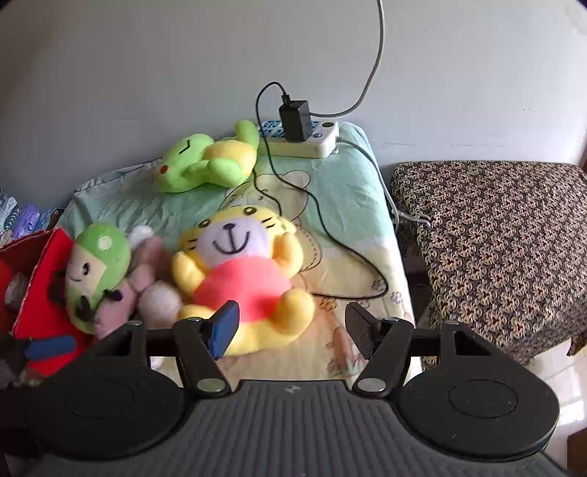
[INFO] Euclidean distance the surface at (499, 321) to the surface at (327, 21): 0.617 metres
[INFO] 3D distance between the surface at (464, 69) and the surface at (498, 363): 0.649 metres
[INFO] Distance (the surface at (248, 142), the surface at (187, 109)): 0.211 metres
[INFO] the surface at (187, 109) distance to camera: 0.532 metres
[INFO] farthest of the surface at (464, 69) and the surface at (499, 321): The surface at (464, 69)
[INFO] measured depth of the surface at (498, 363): 0.053 metres
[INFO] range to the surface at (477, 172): 0.573 metres
